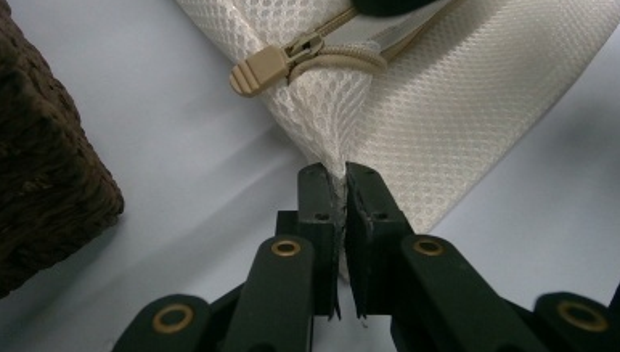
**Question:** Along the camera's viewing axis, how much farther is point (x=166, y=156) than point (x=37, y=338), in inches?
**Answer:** 1.2 in

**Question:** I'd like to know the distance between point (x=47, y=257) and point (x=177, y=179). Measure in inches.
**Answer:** 1.5 in

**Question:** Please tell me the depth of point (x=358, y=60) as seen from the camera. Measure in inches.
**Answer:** 3.9 in

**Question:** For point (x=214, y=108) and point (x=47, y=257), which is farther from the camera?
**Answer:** point (x=214, y=108)

